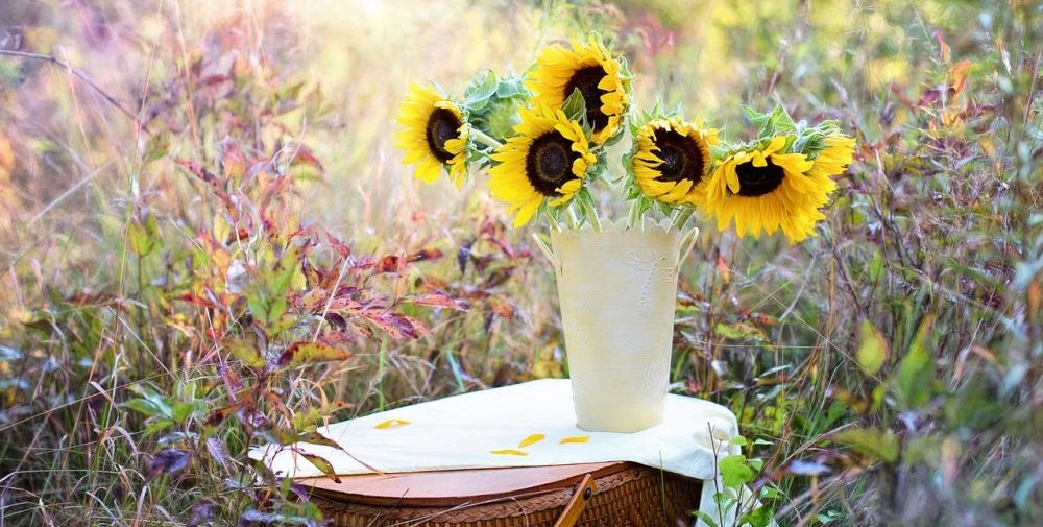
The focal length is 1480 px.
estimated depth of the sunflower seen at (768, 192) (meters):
1.53
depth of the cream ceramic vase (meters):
1.60
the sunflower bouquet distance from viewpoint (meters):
1.50
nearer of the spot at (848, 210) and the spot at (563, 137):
spot at (563, 137)
